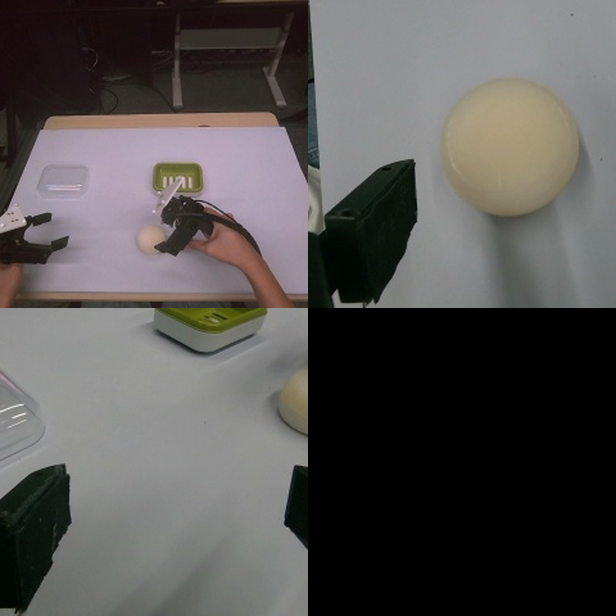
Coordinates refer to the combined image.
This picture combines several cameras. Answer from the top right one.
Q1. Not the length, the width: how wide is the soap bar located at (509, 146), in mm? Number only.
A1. 61

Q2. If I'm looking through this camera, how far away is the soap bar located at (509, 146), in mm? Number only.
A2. 120

